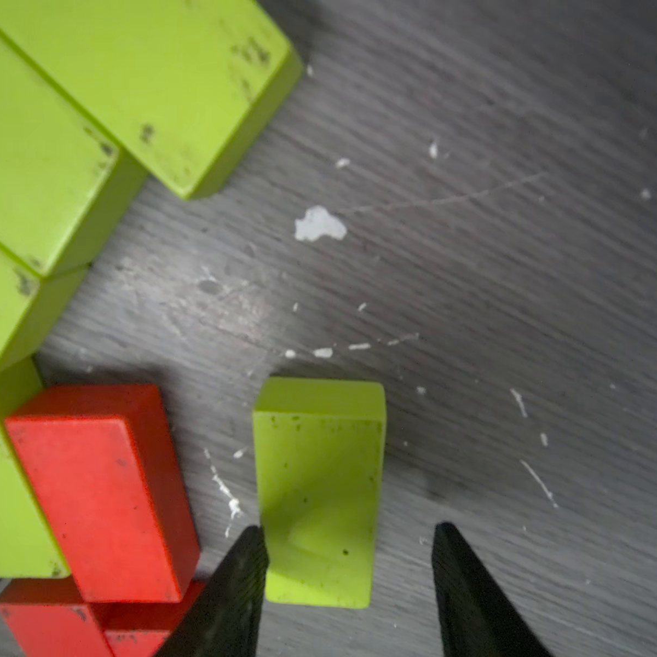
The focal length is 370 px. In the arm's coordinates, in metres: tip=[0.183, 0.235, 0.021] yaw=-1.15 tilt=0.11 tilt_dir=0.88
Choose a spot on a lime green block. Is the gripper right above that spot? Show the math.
Lime green block: pixel (318, 483)
Spot straight below the gripper: (360, 541)
Offset right in the picture ≈ -0.010 m
Offset up in the picture ≈ 0.020 m
Picture right, in the arm's axes = (cos(yaw), sin(yaw)) = (cos(-1.15), sin(-1.15)) = (0.408, -0.913)
Picture up, in the arm's axes = (-sin(yaw), cos(yaw)) = (0.913, 0.408)
Move = offset right * picture right + offset up * picture up = -0.010 * (0.408, -0.913) + 0.020 * (0.913, 0.408) = (0.014, 0.017) m
New position = tip + move = (0.183, 0.235) + (0.014, 0.017) = (0.197, 0.252) m
Distance to move = sqrt(0.014^2 + 0.017^2) = 0.022 m
Lined up (within 0.02 m)? 0.022 >= 0.02, so no
